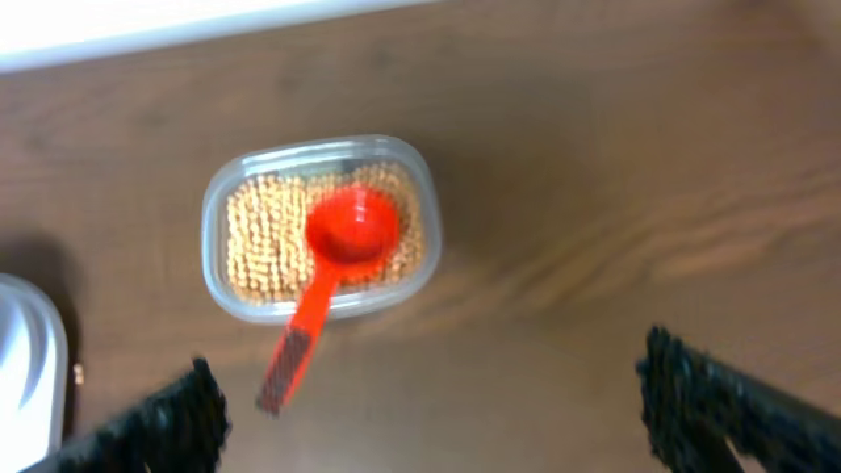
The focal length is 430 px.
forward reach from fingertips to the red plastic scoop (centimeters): 21.2
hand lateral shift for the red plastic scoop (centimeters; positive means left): +4.5
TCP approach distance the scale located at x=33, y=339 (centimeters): 16.8
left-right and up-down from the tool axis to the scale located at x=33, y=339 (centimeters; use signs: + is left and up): [+27.3, -12.2]
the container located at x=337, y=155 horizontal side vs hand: left
